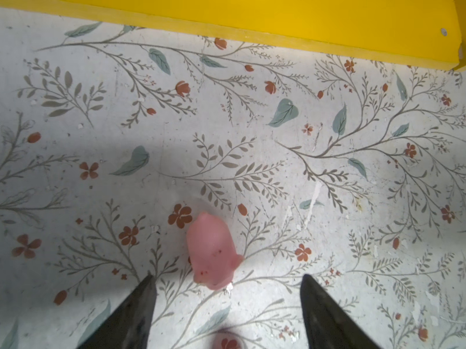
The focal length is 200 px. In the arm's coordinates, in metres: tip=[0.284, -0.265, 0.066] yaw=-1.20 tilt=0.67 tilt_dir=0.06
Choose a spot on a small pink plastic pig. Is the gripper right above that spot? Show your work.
Small pink plastic pig: pixel (214, 257)
Going straight down, the gripper lands at: (213, 267)
Error right in the picture: about 0.001 m
Error up in the picture: about 0.007 m
Picture right, in the arm's axes = (cos(yaw), sin(yaw)) = (cos(-1.20), sin(-1.20)) = (0.362, -0.932)
Picture up, in the arm's axes = (-sin(yaw), cos(yaw)) = (0.932, 0.362)
Move = error right * picture right + error up * picture up = 0.001 * (0.362, -0.932) + 0.007 * (0.932, 0.362) = (0.007, 0.002) m
Goal = tip + move = (0.284, -0.265) + (0.007, 0.002) = (0.291, -0.263) m
Distance to move = sqrt(0.007^2 + 0.002^2) = 0.007 m
Lined up (within 0.02 m)? 0.007 < 0.02, so yes
